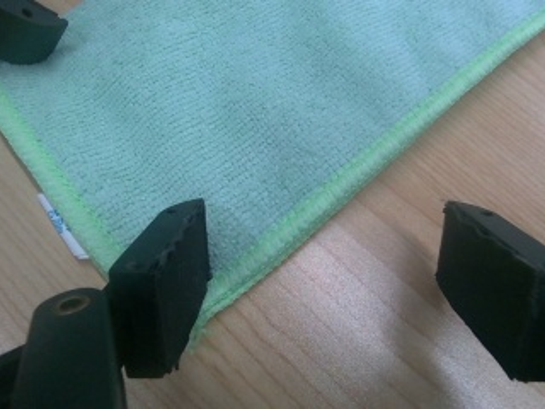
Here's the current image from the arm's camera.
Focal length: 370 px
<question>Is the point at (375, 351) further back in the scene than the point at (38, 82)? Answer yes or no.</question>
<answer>no</answer>
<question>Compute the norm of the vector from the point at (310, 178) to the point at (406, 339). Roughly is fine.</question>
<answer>5 centimeters</answer>
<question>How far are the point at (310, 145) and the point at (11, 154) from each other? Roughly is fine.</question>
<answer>10 centimeters</answer>
